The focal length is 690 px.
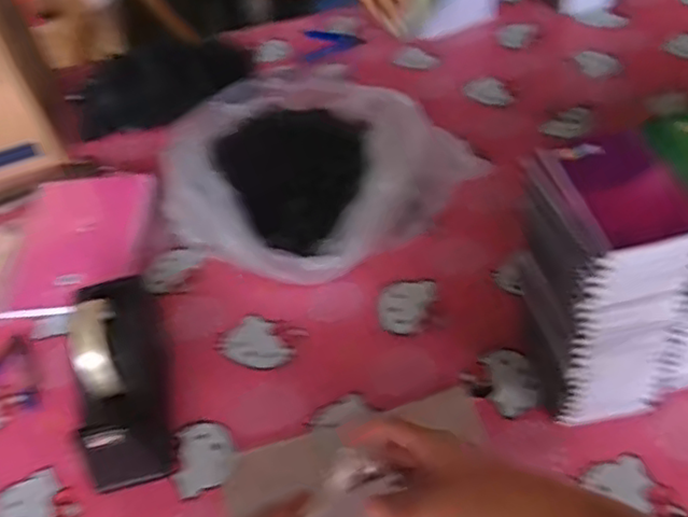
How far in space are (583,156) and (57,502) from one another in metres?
0.583

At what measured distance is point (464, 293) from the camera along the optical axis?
78.7cm

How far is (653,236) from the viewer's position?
0.499m

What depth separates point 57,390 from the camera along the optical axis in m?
0.774

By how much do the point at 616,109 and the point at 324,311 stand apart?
0.561m

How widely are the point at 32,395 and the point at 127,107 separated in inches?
19.99

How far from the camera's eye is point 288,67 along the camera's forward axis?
1251mm

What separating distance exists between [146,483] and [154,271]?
289mm

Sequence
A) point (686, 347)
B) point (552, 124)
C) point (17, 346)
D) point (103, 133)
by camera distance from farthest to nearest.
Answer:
point (103, 133)
point (552, 124)
point (17, 346)
point (686, 347)

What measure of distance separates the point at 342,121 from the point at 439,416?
1.421 ft

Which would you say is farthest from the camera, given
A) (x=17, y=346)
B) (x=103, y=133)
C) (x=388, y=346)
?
(x=103, y=133)

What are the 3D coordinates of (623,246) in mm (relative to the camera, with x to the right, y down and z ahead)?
(201, -9, 491)

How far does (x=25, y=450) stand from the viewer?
2.401 feet

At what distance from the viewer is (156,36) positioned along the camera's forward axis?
260.5cm

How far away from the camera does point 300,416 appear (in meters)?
0.701

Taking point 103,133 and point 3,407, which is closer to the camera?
point 3,407

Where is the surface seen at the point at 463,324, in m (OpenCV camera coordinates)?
(0.132, 0.073, 0.756)

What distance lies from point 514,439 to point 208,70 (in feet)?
2.748

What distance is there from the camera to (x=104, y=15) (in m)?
2.551

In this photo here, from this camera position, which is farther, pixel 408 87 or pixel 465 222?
pixel 408 87

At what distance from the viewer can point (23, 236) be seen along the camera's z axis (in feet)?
3.133

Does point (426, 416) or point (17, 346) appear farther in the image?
point (17, 346)

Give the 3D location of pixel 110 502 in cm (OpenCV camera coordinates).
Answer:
(-22.7, 23.8, 66.9)
